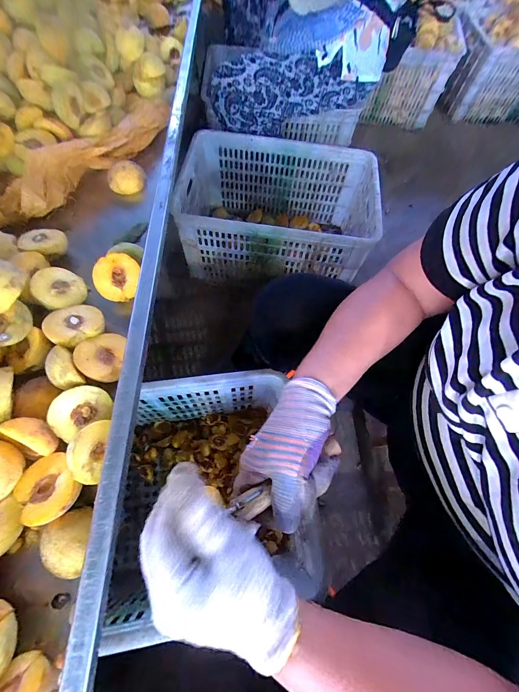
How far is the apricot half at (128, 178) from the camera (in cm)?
52.9
